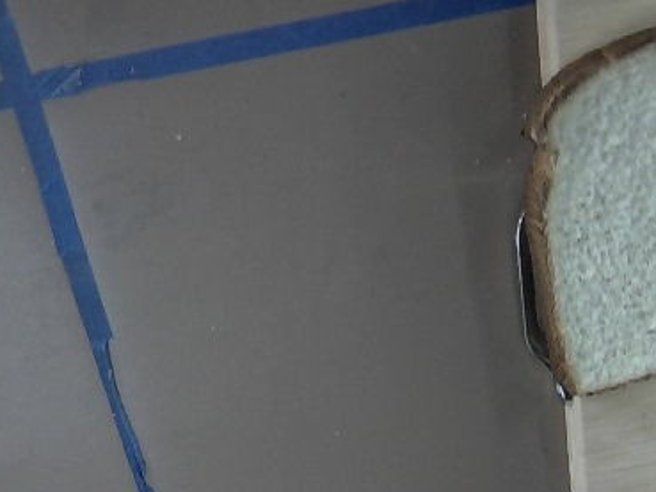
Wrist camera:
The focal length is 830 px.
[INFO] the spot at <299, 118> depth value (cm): 31
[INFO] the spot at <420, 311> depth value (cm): 35
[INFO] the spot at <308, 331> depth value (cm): 34
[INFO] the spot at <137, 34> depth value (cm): 30
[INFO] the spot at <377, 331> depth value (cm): 35
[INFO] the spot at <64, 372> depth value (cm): 34
